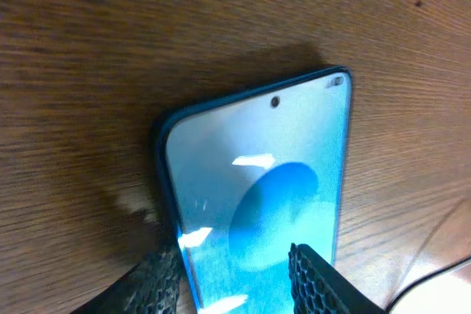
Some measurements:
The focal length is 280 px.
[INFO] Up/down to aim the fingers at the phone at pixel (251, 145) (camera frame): up
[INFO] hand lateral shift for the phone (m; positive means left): -0.005
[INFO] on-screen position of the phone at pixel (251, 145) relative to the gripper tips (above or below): above
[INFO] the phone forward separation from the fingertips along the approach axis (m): 0.012
